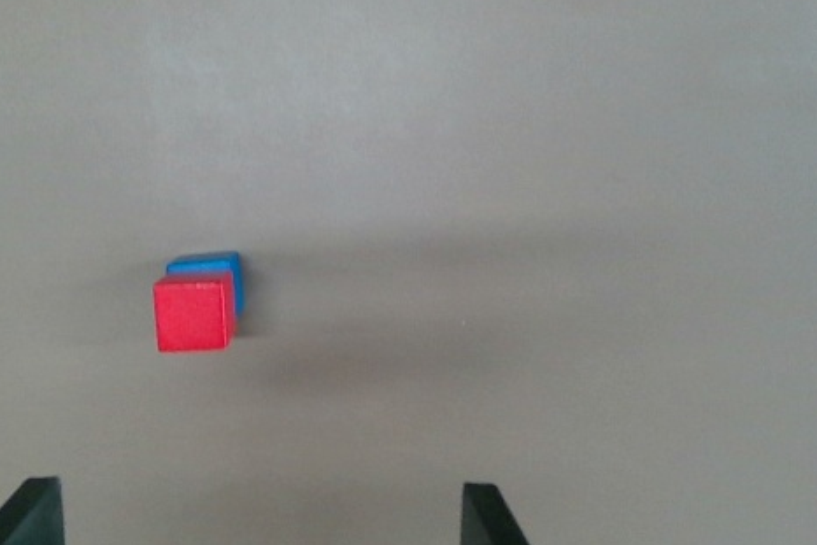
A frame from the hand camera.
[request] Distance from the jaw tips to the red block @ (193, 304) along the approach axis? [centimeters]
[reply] 30.8 cm.
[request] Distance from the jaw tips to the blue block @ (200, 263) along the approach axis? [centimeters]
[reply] 36.1 cm.
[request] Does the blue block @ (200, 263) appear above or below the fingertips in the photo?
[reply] Above.
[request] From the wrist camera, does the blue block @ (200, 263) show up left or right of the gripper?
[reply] Left.
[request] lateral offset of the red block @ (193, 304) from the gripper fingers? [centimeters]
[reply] Left: 6.9 cm.
